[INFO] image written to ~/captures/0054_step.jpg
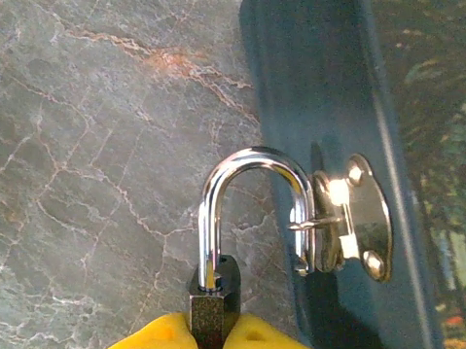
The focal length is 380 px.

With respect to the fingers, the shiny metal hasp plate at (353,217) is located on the right.
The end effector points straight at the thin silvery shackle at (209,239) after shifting 0.2 cm left and 2.9 cm up.
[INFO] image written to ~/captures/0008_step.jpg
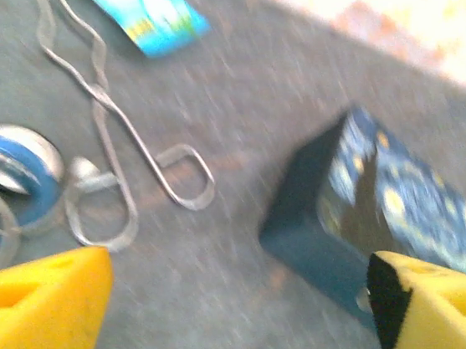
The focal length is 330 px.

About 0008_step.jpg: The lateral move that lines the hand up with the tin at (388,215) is 10.8 cm right.
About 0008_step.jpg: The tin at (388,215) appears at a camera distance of 23.5 cm.
